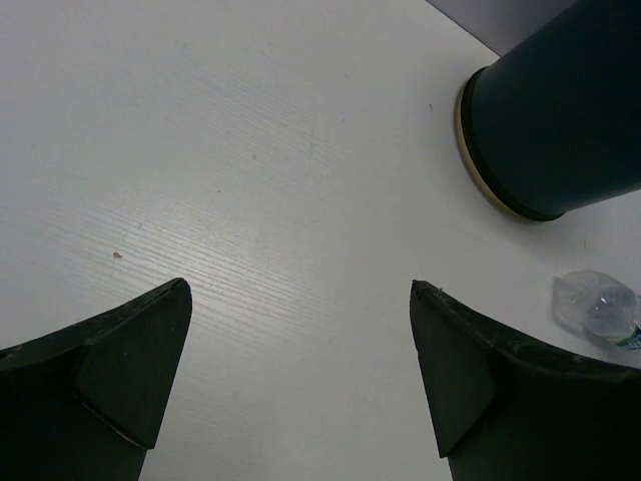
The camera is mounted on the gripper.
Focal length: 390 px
Question: Would you say the surface at [477, 165] or the surface at [133, 465] is farther from the camera?
Answer: the surface at [477, 165]

Question: Less than 70 cm between the lens and the surface at [107, 34]? Return a boolean.
Answer: true

Question: Given the surface at [140, 319] and the surface at [378, 156], return the one closer to the camera.
Answer: the surface at [140, 319]

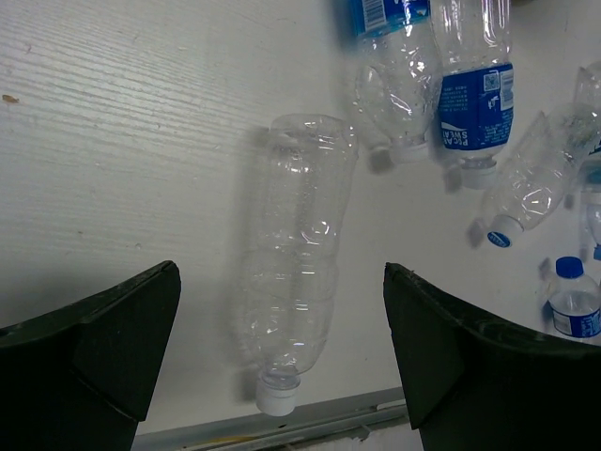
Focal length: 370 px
Question: Would you say the surface at [487, 340] or the surface at [226, 129] is farther from the camera?
Answer: the surface at [226, 129]

Question: Less than 50 cm between the lens and the surface at [196, 161]? Return a boolean.
Answer: true

Question: Given the surface at [331, 171] and the surface at [580, 248], return the one closer to the camera.
Answer: the surface at [331, 171]

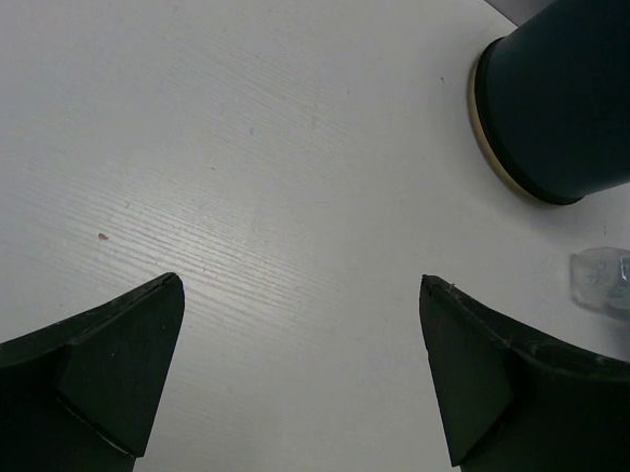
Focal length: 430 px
Question: Would you say the surface at [9, 301] or the surface at [595, 179] is farther from the camera?
Answer: the surface at [595, 179]

Question: Less than 24 cm between the lens and the surface at [369, 184]? Return a boolean.
Answer: false

Question: Given the surface at [47, 239] and the surface at [415, 61], return the one closer to the camera.
Answer: the surface at [47, 239]

